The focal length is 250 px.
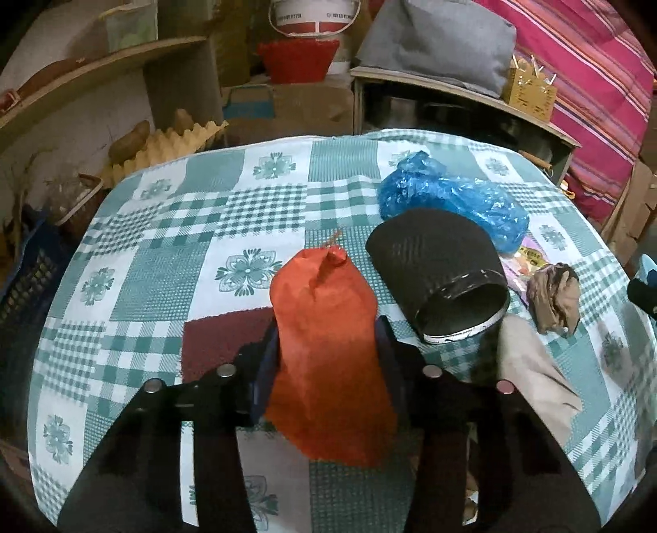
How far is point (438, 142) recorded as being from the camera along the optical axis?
1.029 feet

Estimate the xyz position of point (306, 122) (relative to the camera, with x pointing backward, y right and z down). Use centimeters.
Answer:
(-54.9, -5.2, -33.7)

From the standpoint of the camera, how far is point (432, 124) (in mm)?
774

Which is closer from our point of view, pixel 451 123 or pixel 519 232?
pixel 519 232

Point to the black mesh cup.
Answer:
(437,279)

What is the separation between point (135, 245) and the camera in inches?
7.54

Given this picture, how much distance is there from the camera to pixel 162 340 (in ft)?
0.440

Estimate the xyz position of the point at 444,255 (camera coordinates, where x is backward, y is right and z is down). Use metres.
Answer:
(-0.122, 0.060, -0.003)

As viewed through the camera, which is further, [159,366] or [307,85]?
[307,85]

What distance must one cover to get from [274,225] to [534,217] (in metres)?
0.292

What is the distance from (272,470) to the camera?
0.090m

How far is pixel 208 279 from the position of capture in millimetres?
169

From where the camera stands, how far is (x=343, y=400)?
99mm

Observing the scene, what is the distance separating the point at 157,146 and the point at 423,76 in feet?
2.581

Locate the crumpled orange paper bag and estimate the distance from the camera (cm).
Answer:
(327, 353), 11.2 cm

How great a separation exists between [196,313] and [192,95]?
652 mm

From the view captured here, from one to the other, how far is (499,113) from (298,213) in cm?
94.9

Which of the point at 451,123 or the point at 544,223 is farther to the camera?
the point at 451,123

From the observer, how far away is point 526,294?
5.88 inches
